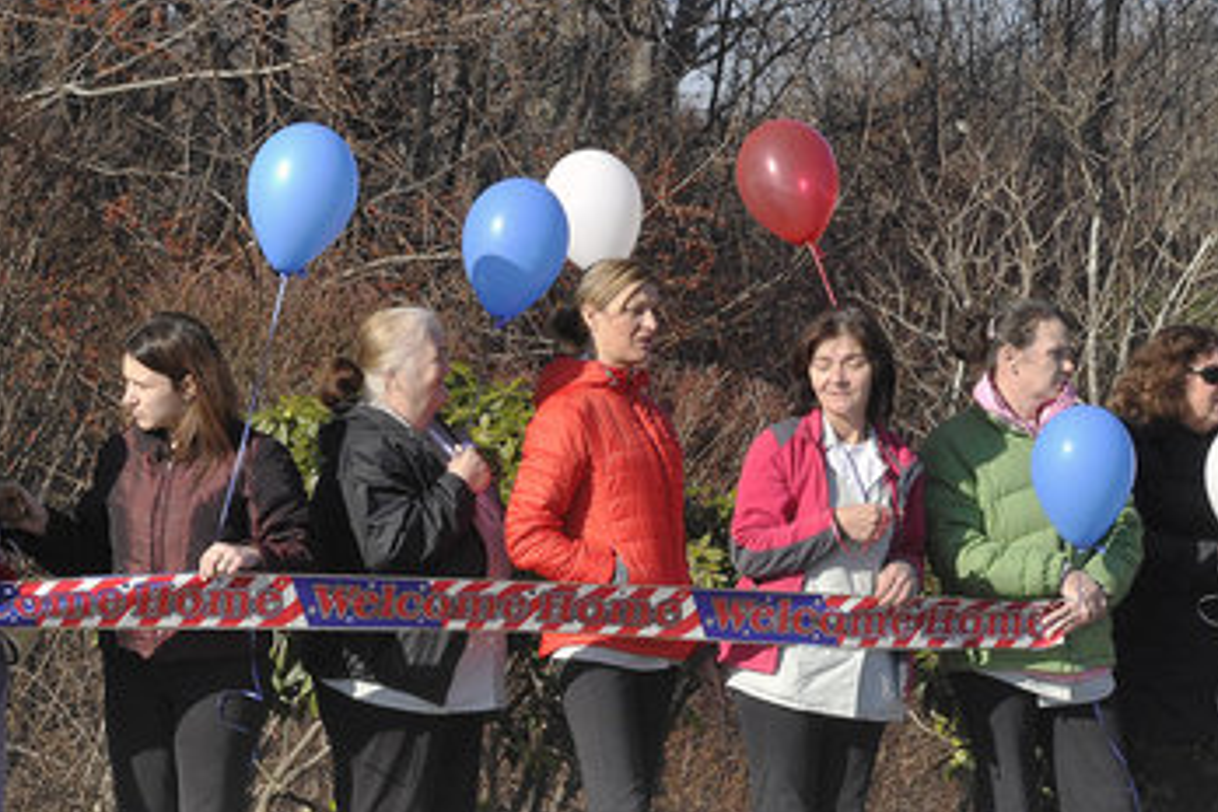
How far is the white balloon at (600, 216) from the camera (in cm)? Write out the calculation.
Endpoints: (582, 149), (614, 260)
Physical span: about 34.2 cm
Span in pixels = sqrt((614 - 582)^2 + (260 - 149)^2) = 116 px
Focal length: about 3050 px
Distance from the camera = focal length * physical span / span in pixels = 3050 * 34.2 / 116 = 899.2 cm
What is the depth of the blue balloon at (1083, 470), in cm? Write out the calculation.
Endpoints: (1082, 403), (1082, 554)
Physical span: about 38.3 cm
Span in pixels = 554 - 403 = 151 px
Distance from the camera = focal length * physical span / span in pixels = 3050 * 38.3 / 151 = 773.6 cm
